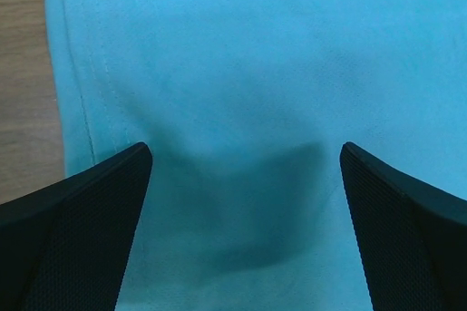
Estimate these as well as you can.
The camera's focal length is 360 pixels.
Q: Q: how far are the fingertips from the cloth seen at (247, 29) in m? No need to be exact. Return JSON.
A: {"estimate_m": 0.06}
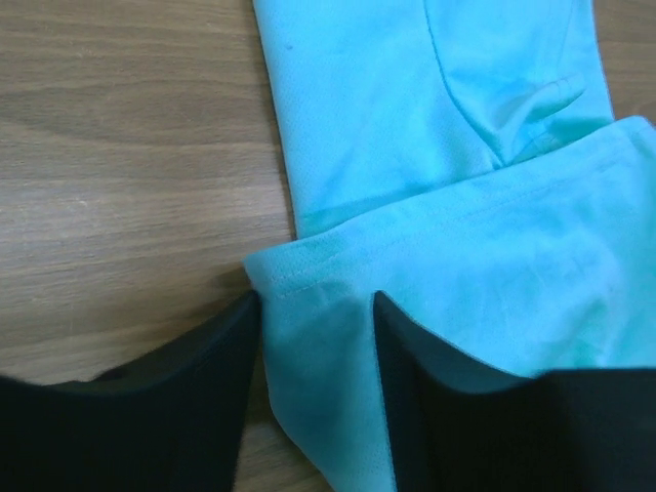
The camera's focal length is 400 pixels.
Q: Q: how far are the fingertips from the cloth seen at (467, 181) in m? No need to be exact. Return JSON.
A: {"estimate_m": 0.10}
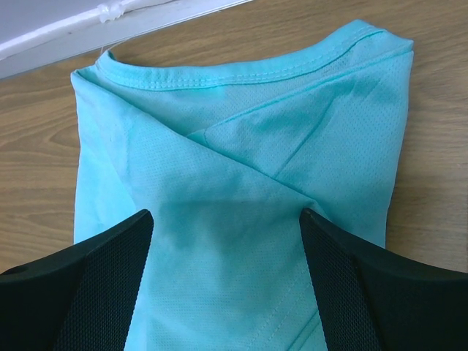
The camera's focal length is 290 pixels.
Q: Q: how far are the fingertips from the cloth seen at (223, 149) in m? No need to be exact. Return JSON.
A: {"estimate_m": 0.03}
